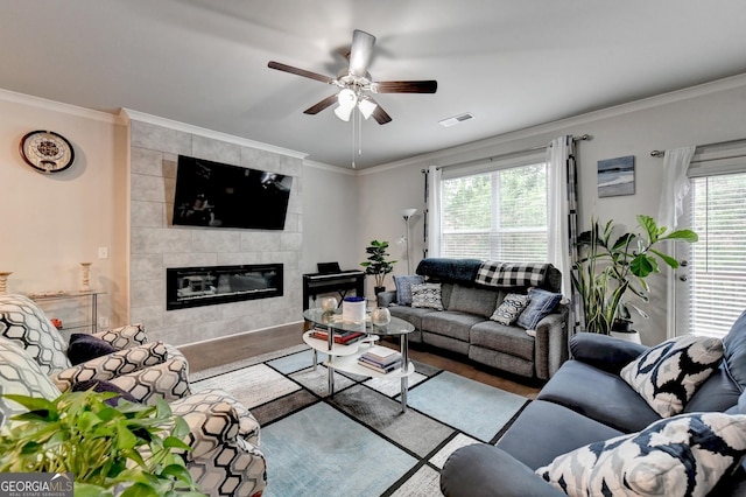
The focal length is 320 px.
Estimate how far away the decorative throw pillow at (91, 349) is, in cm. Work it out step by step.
Edges: (68, 359), (111, 344)
Real span ≈ 25.6 cm
Span in pixels = √((111 - 68)² + (359 - 344)²) = 46 px
Depth = focal length × real span / span in pixels = 320 × 25.6 / 46 = 178.1 cm
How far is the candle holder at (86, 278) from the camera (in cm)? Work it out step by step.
Edges: (85, 262), (85, 291)
Real span ≈ 30.3 cm
Span in pixels = 291 - 262 = 29 px
Depth = focal length × real span / span in pixels = 320 × 30.3 / 29 = 334.3 cm
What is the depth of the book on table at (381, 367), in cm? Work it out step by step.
Edges: (358, 362), (400, 367)
Real span ≈ 32.0 cm
Span in pixels = √((400 - 358)² + (367 - 362)²) = 42 px
Depth = focal length × real span / span in pixels = 320 × 32.0 / 42 = 243.8 cm
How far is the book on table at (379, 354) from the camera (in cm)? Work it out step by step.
Edges: (365, 352), (400, 360)
Real span ≈ 27.5 cm
Span in pixels = √((400 - 365)² + (360 - 352)²) = 36 px
Depth = focal length × real span / span in pixels = 320 × 27.5 / 36 = 244.4 cm
